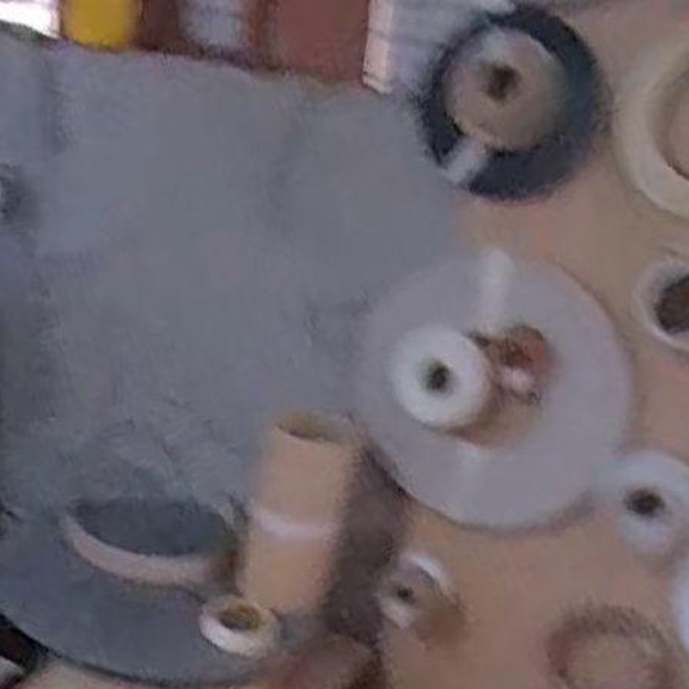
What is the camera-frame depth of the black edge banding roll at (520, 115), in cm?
145.6
